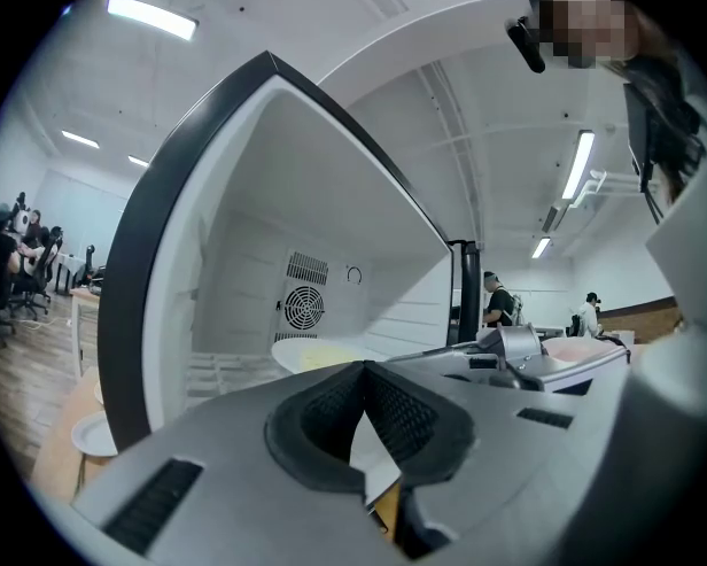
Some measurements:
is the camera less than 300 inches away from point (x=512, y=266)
Yes.
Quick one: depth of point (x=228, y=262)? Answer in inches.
8.6 inches.
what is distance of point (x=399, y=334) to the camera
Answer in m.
0.347 meters.
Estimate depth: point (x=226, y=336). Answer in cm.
21.3 centimeters.
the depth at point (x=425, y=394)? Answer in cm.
6.5 centimeters.
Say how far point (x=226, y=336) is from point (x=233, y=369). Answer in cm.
5.8 centimeters.
